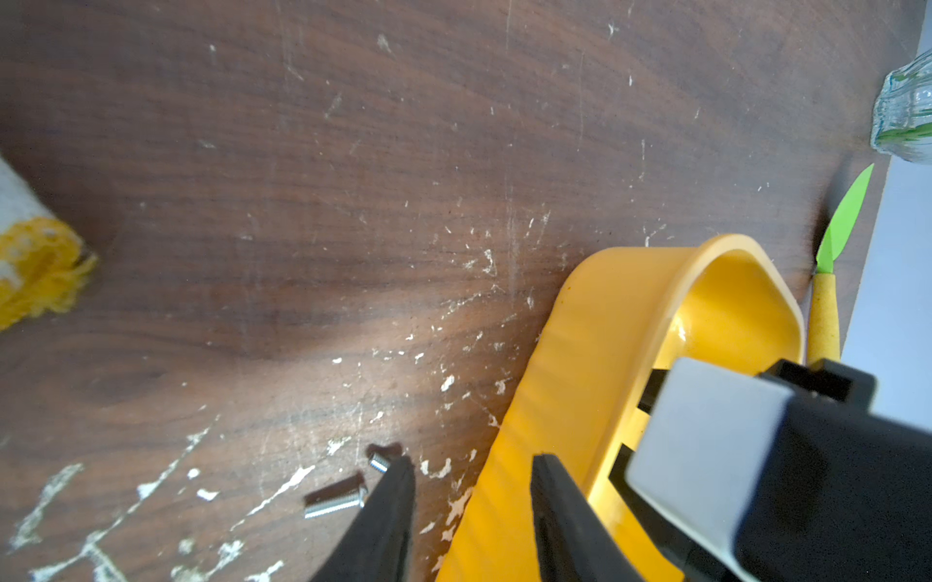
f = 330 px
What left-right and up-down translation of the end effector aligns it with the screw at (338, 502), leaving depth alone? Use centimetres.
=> 5.4 to the left; 4.7 down
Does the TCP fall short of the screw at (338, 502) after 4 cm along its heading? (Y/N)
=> N
